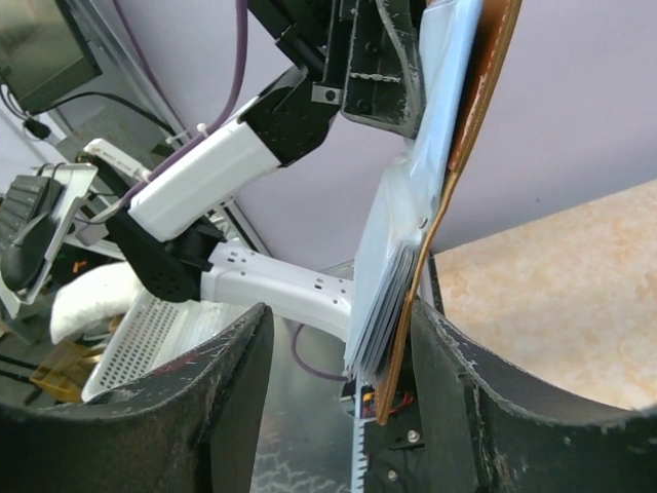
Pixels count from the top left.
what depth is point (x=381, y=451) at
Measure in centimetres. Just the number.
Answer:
52.9
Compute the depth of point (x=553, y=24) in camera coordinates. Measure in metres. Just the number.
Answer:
0.600
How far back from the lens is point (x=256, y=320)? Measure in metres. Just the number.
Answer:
0.122
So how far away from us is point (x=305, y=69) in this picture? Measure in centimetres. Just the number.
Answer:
33.7
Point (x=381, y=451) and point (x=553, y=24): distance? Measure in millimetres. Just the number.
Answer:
616
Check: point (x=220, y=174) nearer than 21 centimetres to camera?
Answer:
no
